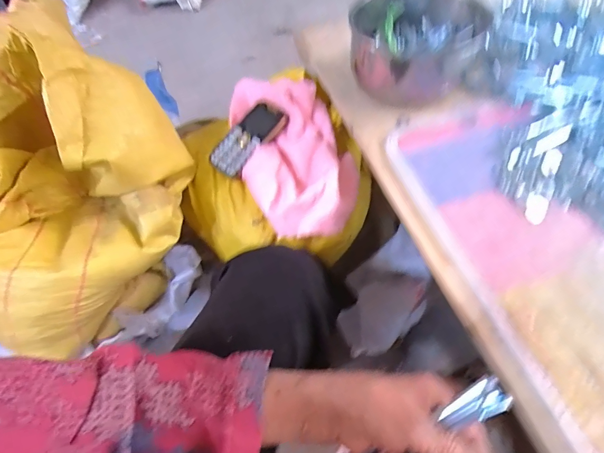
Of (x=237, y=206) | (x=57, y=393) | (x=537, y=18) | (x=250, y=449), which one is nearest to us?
(x=57, y=393)

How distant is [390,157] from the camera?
44.1 cm

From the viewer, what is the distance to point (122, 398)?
29.7 cm

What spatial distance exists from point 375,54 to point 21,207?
18.79 inches

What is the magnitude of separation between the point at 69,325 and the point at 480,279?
49.1 cm

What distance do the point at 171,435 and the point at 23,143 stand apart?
15.31 inches

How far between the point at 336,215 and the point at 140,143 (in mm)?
257

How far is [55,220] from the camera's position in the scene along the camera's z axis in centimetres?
47.5

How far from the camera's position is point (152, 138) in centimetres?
43.5

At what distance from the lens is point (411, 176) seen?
420mm

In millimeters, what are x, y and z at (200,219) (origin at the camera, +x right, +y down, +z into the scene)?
(-157, -10, 547)

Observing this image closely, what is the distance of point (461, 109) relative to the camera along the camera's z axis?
47.0cm

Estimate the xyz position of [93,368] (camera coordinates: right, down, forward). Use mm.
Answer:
(-178, 121, 300)

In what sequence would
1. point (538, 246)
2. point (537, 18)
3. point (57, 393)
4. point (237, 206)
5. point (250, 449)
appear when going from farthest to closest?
point (537, 18), point (237, 206), point (538, 246), point (250, 449), point (57, 393)

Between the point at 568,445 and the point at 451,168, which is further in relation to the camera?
the point at 451,168

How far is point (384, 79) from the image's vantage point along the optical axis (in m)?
0.47

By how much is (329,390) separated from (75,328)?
37.0cm

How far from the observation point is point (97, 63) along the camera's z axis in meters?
0.39

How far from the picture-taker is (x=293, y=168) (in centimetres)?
51.8

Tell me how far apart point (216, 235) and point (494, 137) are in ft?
1.23

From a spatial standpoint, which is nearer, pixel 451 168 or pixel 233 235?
pixel 451 168

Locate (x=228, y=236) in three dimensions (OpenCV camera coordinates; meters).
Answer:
(-0.103, 0.013, 0.501)

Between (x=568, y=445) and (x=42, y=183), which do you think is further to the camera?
(x=42, y=183)
